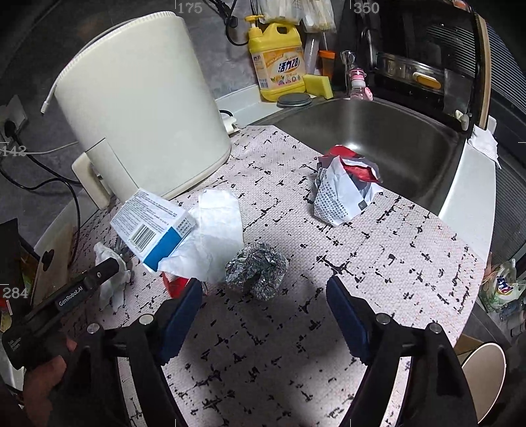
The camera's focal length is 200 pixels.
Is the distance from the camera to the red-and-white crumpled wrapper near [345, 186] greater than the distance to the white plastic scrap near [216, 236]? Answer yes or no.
No.
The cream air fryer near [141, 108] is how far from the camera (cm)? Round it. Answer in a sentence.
The cream air fryer near [141, 108] sits 17 cm from the camera.
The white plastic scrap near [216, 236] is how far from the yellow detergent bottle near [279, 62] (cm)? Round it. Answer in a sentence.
The vector from the yellow detergent bottle near [279, 62] to the white plastic scrap near [216, 236] has a length of 44 cm.
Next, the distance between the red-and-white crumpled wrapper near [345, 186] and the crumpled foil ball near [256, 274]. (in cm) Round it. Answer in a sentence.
The direct distance between the red-and-white crumpled wrapper near [345, 186] and the crumpled foil ball near [256, 274] works out to 10 cm.
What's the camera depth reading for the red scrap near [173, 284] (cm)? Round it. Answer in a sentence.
From the viewpoint of this photo, the red scrap near [173, 284] is 17 cm away.
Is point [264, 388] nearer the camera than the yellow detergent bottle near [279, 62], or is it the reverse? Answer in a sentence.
When point [264, 388] and the yellow detergent bottle near [279, 62] are compared by distance to the camera, the closer is point [264, 388].
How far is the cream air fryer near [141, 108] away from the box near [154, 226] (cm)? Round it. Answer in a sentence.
The vector from the cream air fryer near [141, 108] to the box near [154, 226] has a length of 13 cm.
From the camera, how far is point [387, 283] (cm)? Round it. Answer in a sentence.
Seen from the camera, point [387, 283] lies at a depth of 14 cm.
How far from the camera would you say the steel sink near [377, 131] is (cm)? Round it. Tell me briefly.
The steel sink near [377, 131] sits 41 cm from the camera.
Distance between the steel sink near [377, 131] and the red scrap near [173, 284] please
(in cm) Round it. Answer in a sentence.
The straight-line distance between the steel sink near [377, 131] and the red scrap near [173, 284] is 53 cm.
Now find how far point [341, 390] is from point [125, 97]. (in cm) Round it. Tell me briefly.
The distance of point [125, 97] from point [341, 390] is about 33 cm.
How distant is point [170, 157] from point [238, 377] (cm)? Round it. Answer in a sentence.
A straight line from point [238, 377] to point [170, 157] would be 25 cm long.
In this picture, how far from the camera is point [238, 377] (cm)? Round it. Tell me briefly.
In camera coordinates, point [238, 377] has a depth of 12 cm.
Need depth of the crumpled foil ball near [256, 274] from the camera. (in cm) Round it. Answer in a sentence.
The distance between the camera and the crumpled foil ball near [256, 274] comes out to 14 cm.
